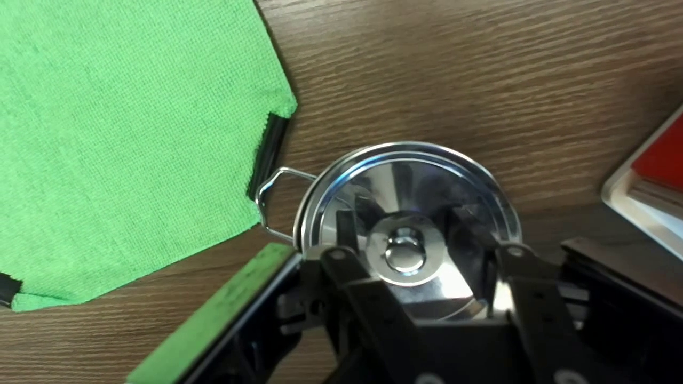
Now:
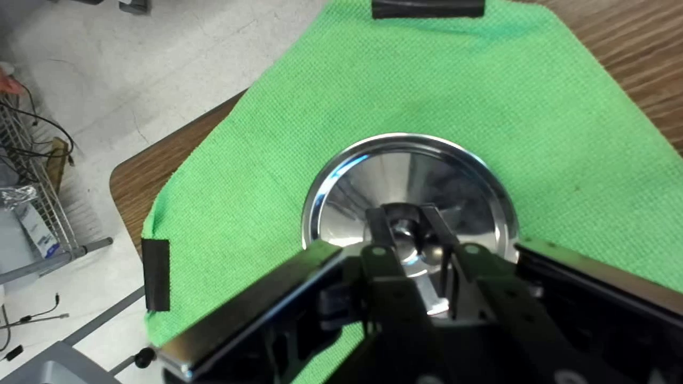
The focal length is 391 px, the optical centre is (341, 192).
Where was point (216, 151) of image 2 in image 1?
out of view
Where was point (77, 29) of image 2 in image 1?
out of view
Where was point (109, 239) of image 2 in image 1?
out of view
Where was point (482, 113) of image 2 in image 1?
out of view
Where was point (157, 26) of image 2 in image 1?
out of view
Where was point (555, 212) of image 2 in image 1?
out of view
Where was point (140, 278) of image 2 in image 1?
out of view
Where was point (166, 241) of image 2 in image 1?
out of view
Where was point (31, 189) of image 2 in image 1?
out of view
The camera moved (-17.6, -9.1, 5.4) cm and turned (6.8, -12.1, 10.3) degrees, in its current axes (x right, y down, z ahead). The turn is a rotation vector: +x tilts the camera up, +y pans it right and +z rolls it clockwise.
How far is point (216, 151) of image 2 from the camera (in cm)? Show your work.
Same point in image 1: out of view, so can't triangulate
Estimated depth ≈ 23.3 cm
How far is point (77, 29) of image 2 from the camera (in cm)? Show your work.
Same point in image 1: out of view, so can't triangulate
Estimated depth ≈ 113.0 cm
